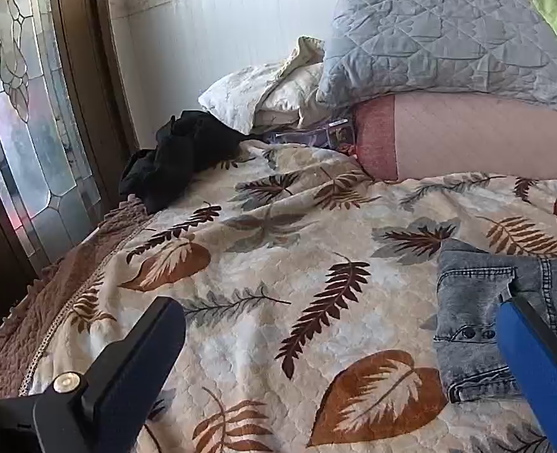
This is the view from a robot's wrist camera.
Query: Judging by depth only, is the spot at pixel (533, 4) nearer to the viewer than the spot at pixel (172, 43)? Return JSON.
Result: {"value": true}
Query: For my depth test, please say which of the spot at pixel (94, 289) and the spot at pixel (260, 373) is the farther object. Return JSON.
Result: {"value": "spot at pixel (94, 289)"}
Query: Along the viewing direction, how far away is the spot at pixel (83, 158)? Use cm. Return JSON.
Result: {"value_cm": 116.2}
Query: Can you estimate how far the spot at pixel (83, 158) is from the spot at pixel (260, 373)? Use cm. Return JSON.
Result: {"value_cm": 104.5}
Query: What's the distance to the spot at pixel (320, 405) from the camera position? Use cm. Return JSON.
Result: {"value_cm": 37.2}
